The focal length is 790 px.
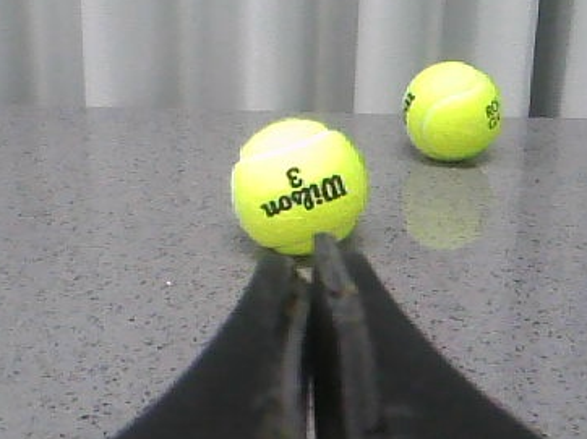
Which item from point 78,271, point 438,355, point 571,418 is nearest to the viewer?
point 438,355

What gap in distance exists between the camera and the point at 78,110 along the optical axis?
66.7 centimetres

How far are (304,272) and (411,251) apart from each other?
66 millimetres

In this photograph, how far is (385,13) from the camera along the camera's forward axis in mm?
638

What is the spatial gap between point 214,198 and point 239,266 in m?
0.094

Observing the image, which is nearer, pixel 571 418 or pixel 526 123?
pixel 571 418

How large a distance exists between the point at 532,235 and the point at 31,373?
26.3 cm

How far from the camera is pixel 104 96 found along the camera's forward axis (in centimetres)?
67.7

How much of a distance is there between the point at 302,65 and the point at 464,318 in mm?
377

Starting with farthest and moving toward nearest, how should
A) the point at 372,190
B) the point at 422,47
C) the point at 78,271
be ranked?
the point at 422,47
the point at 372,190
the point at 78,271

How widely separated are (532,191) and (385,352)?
1.417 ft

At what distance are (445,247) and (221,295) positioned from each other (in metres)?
0.125

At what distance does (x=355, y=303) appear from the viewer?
0.101 m

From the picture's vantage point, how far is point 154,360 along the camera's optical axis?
12.62 inches

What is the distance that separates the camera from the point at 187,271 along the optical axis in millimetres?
391

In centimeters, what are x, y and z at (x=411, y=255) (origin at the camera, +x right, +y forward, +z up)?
(6.0, 40.9, -1.8)

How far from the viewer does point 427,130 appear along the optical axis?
1.737 ft

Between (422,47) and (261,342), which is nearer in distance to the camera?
(261,342)

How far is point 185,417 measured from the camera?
0.077m

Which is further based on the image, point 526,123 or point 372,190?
point 526,123

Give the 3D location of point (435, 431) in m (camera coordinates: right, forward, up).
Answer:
(0.013, 0.073, -0.019)

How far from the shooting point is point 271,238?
1.268 ft

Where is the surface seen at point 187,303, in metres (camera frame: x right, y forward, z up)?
(-0.047, 0.361, -0.037)
